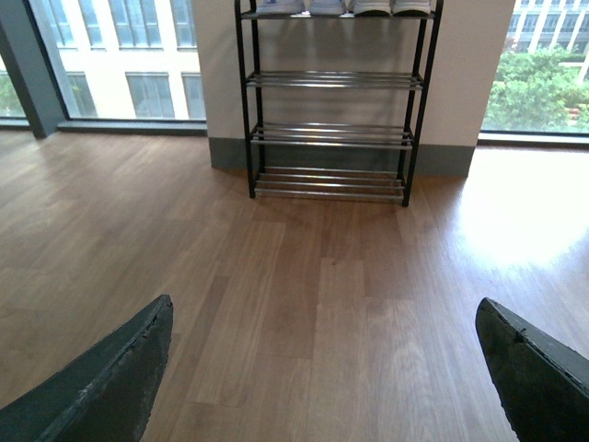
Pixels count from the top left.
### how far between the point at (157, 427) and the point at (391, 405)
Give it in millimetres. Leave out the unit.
381

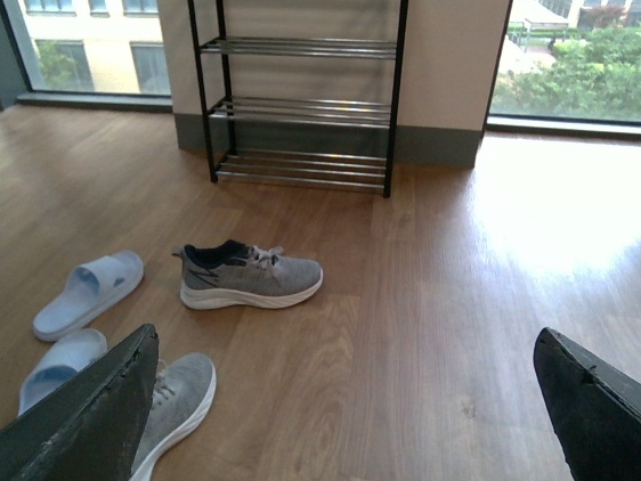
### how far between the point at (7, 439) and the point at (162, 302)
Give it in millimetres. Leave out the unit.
822

